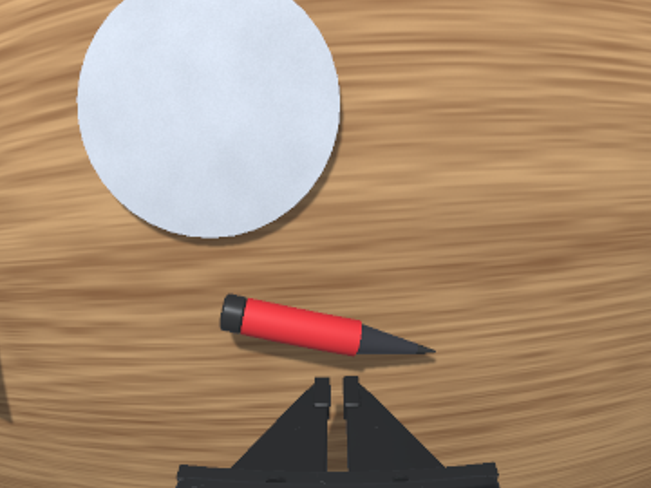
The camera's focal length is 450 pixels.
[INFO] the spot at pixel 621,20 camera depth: 129 millimetres
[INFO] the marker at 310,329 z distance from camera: 167 millimetres
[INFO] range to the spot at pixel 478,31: 134 millimetres
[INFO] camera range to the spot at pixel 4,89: 141 millimetres
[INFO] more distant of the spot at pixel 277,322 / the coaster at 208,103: the spot at pixel 277,322
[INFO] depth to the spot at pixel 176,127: 145 millimetres
